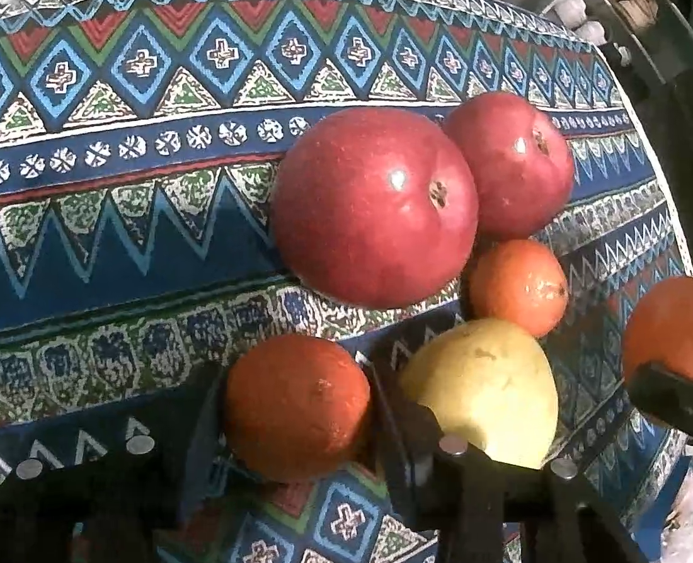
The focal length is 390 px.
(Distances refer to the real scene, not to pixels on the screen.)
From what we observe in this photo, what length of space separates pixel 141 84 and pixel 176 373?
0.389 feet

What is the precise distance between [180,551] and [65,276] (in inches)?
4.17

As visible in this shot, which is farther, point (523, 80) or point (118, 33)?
point (523, 80)

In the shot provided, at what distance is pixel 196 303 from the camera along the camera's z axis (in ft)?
0.424

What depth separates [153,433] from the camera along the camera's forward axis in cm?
7.8

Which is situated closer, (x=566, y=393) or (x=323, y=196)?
(x=323, y=196)

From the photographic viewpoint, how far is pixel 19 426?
0.085 metres

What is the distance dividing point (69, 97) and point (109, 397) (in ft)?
0.396

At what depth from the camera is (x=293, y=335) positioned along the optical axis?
0.111 m

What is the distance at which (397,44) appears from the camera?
189 millimetres

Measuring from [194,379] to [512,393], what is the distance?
3.71 inches

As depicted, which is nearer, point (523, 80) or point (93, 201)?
point (93, 201)

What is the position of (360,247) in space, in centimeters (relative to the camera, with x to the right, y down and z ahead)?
(0.4, -0.9, 10.8)

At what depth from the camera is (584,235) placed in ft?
0.779

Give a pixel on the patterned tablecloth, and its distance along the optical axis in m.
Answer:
(43, 238), 0.105 m

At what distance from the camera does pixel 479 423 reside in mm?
101

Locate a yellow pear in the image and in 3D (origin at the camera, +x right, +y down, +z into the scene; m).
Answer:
[492, 392], at (0.043, 0.032, 0.105)

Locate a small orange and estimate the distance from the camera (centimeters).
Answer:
(296, 403), 9.3 centimeters

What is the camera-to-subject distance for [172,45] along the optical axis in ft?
0.441

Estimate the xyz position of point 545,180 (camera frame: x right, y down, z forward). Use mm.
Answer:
(88, -43, 150)
